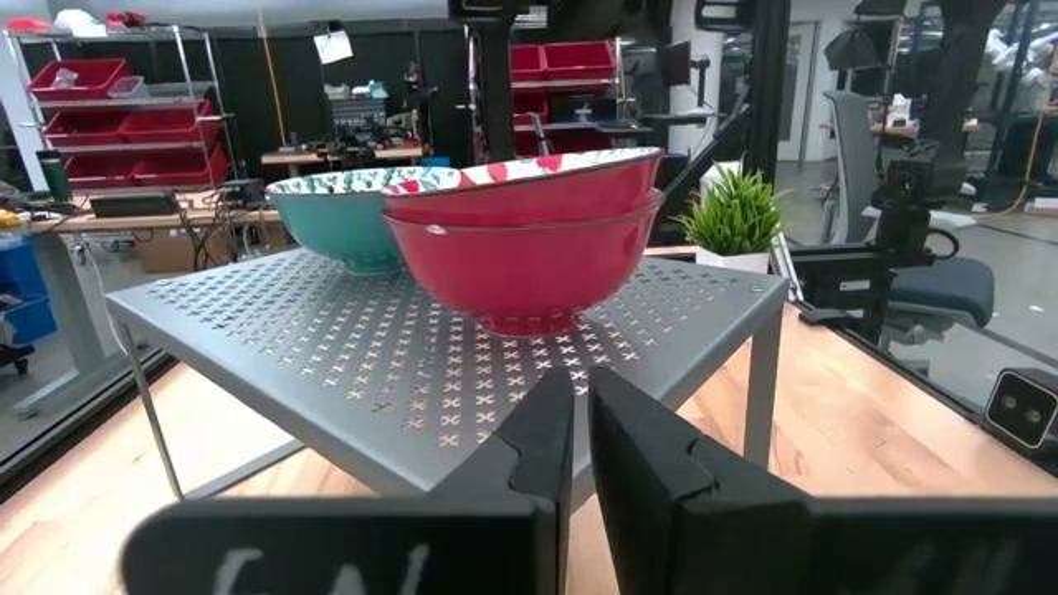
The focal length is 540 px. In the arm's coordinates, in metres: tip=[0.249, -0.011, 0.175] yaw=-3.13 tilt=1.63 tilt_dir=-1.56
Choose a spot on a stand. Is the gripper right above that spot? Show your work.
Stand: pixel (414, 346)
Spot straight below the gripper: (583, 542)
Offset right in the image ≈ -0.061 m
Offset up in the image ≈ 0.109 m
Image right, in the arm's axes = (cos(yaw), sin(yaw)) = (cos(-3.13), sin(-3.13)) = (-1.000, -0.012)
Image up, in the arm's axes = (-sin(yaw), cos(yaw)) = (0.012, -1.000)
Move = offset right × image right + offset up × image up = -0.061 × (-1.000, -0.012) + 0.109 × (0.012, -1.000) = (0.062, -0.108) m
Goal = tip + move = (0.249, -0.011) + (0.062, -0.108) = (0.311, -0.119) m
Distance to move = √(0.062² + (-0.108)²) = 0.125 m
Lined up (within 0.02 m)? 0.125 ≥ 0.02, so no
